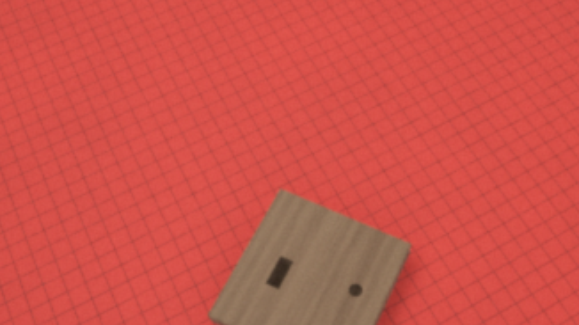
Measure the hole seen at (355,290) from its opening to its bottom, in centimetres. ~0.5 centimeters
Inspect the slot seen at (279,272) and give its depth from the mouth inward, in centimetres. ~1.0 centimeters
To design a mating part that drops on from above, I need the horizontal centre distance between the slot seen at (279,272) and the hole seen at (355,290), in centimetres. ~3.6 centimeters
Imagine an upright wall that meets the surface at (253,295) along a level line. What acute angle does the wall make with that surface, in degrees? ~90°
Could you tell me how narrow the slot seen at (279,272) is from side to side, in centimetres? ~0.7 centimeters
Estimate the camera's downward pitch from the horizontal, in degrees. ~60°
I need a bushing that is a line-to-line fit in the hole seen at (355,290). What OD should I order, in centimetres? ~0.6 centimeters
